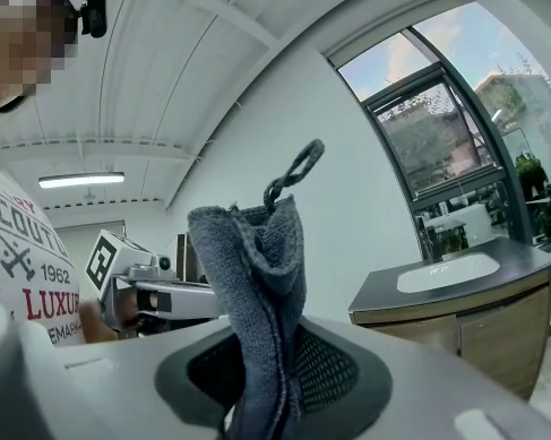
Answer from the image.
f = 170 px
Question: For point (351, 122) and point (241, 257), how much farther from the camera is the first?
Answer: About 109.5 cm.

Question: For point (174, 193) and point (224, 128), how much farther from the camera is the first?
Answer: About 106.2 cm.

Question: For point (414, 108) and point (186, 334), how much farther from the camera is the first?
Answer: About 92.8 cm.

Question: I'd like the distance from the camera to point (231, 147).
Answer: About 202.0 cm.

